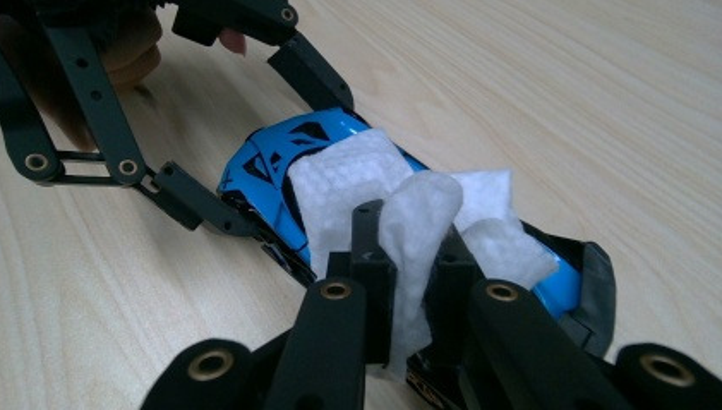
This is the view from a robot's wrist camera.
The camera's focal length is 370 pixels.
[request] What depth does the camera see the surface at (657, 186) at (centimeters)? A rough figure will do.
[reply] Depth: 17 centimeters.
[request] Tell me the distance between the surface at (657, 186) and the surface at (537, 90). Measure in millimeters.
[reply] Around 77 millimeters, point to point.
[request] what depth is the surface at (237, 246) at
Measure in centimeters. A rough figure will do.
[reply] I'd estimate 15 centimeters.
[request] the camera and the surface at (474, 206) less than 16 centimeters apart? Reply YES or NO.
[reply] YES
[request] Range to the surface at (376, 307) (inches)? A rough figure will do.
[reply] I'd estimate 3 inches.
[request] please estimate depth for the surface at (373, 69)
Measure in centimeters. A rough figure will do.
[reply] It's roughly 22 centimeters from the lens.
